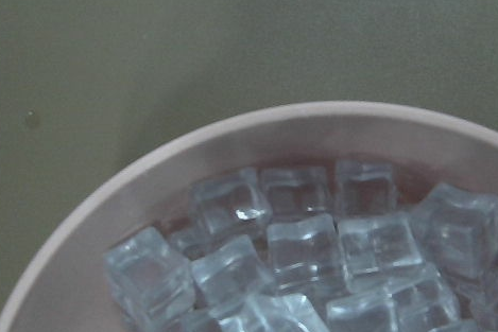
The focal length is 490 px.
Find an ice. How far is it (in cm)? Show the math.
Position in the image: (147, 273)
Opposite edges: (125, 241), (175, 316)
Apparent size = √((175 - 125)² + (316 - 241)²) = 90 px
Real size ≈ 3.0 cm
Depth = focal length × real size / apparent size = 490 × 3.0 / 90 = 16.3 cm
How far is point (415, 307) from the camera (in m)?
0.166
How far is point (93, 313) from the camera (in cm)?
16.7
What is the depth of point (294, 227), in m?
0.167
